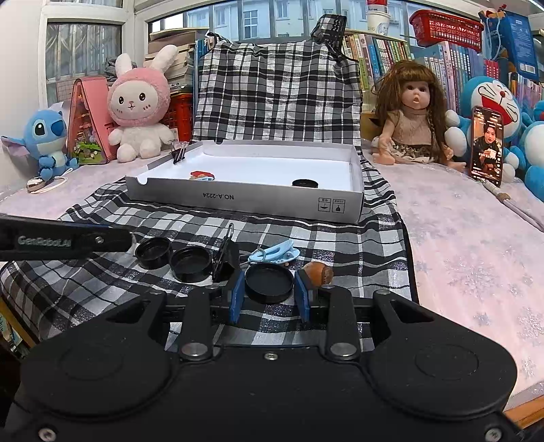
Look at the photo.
(1) Estimate the distance between the camera and pixel (145, 151). Answer in a sentence.
Solution: The depth at pixel (145, 151) is 53.0 cm.
(2) Work out which of pixel (142, 302) and pixel (226, 10) is closer to the camera. Answer in a sentence.
Solution: The nearer to the camera, of pixel (142, 302) and pixel (226, 10), is pixel (142, 302).
(3) How far is pixel (271, 285) from me, looking through this camera? Answer in a sentence.
Solution: The distance from the camera to pixel (271, 285) is 15.4 cm.
(4) For this image, is the camera closer to pixel (258, 178) or not, when compared with pixel (101, 135)? Return a boolean.
Solution: True
(5) In this picture, how far from the camera is pixel (376, 134)? Answer in a sentence.
Solution: As far as I can tell, pixel (376, 134) is 53.5 cm from the camera.
